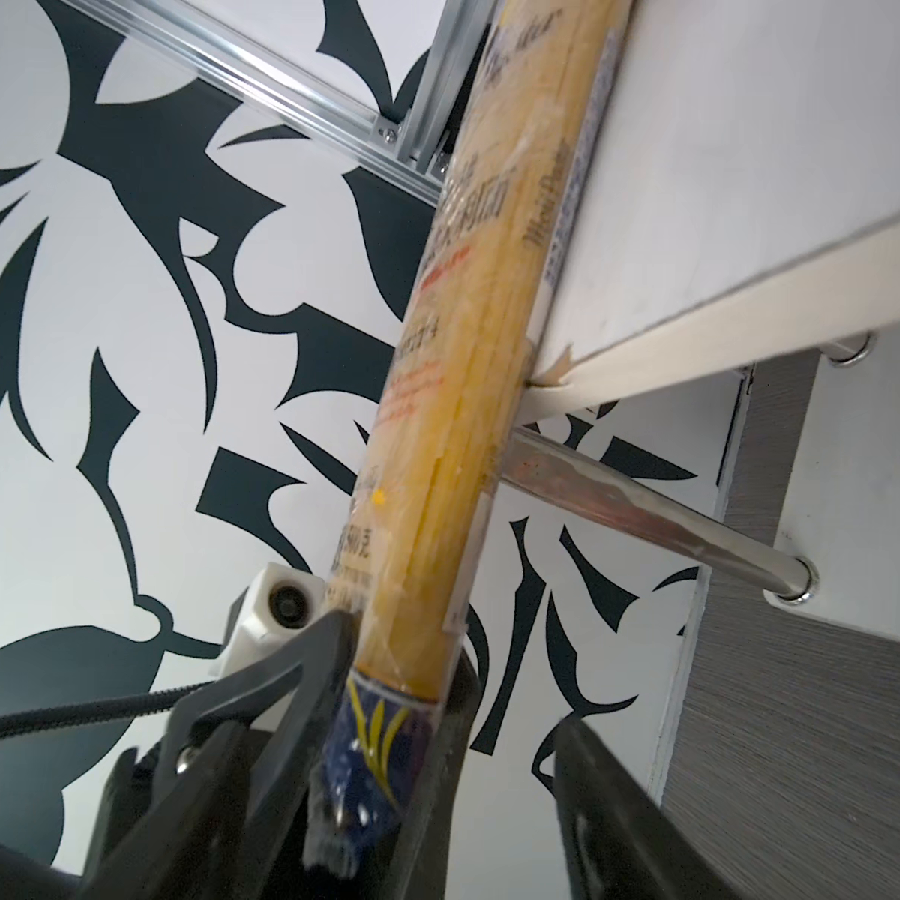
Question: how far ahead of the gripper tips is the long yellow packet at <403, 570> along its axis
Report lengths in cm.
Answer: 3.2 cm

